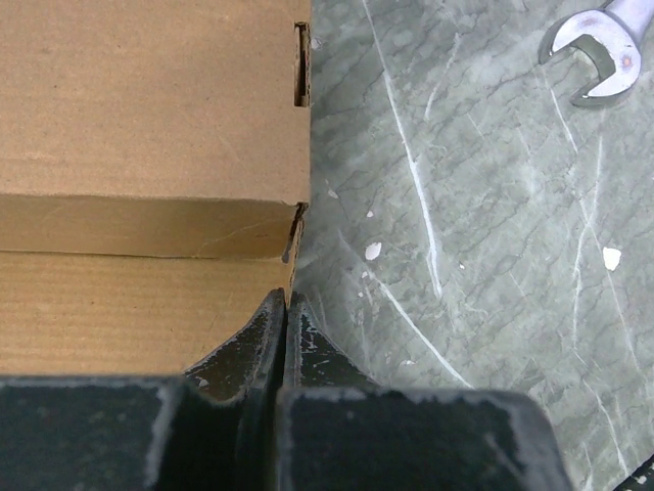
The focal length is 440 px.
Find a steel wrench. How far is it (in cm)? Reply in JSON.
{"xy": [603, 31], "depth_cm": 20.0}
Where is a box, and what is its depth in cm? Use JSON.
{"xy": [94, 123], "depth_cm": 12.2}
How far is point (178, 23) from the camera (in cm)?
13.0
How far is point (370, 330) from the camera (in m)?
0.176
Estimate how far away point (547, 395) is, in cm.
17.9
